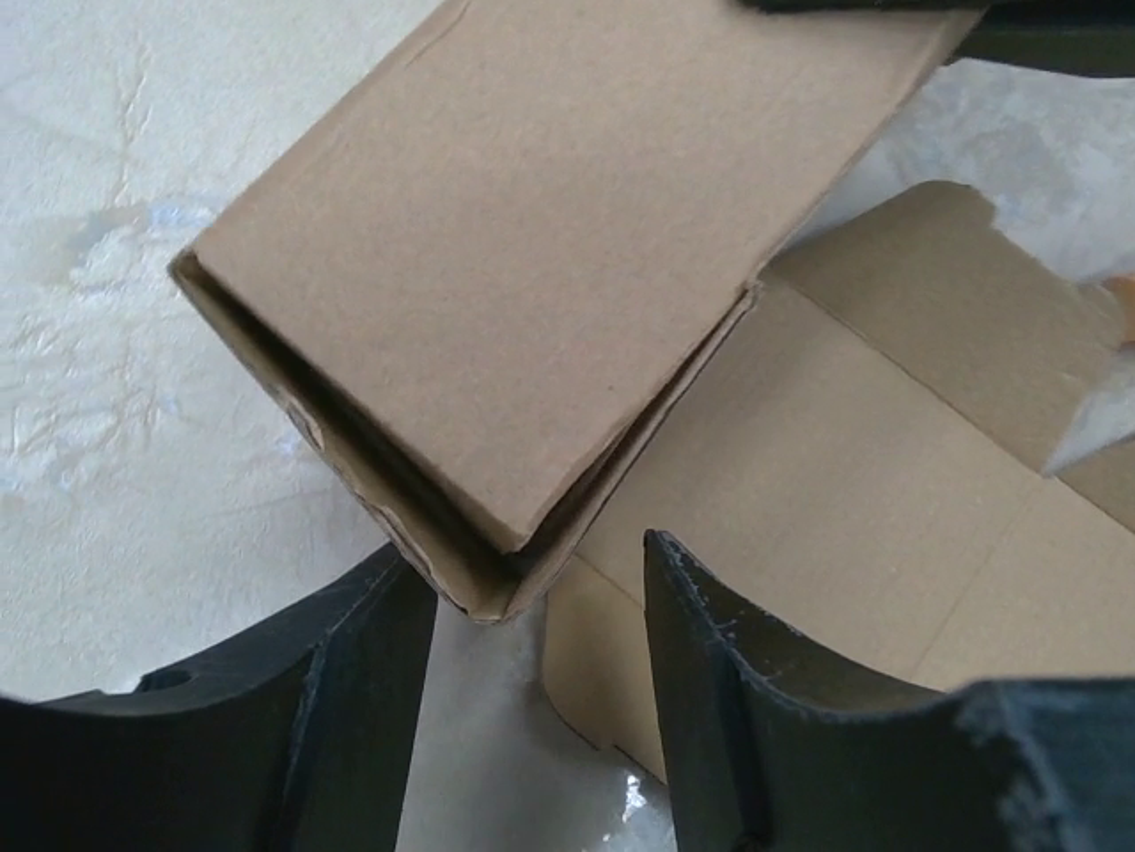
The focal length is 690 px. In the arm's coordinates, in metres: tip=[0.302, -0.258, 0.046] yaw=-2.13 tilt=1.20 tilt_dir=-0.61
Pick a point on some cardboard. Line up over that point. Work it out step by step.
Cardboard: pixel (483, 276)
Where the gripper would land: (540, 546)
Offset right in the image ≈ -0.014 m
Offset up in the image ≈ 0.017 m
Image right, in the arm's axes = (cos(yaw), sin(yaw)) = (cos(-2.13), sin(-2.13)) = (-0.531, -0.848)
Image up, in the arm's axes = (-sin(yaw), cos(yaw)) = (0.848, -0.531)
Move = offset right × image right + offset up × image up = -0.014 × (-0.531, -0.848) + 0.017 × (0.848, -0.531) = (0.022, 0.003) m
Goal = tip + move = (0.302, -0.258) + (0.022, 0.003) = (0.324, -0.255) m
Distance to move = √(0.022² + 0.003²) = 0.022 m
Lined up to begin with (within 0.02 m)? 0.022 ≥ 0.02, so no
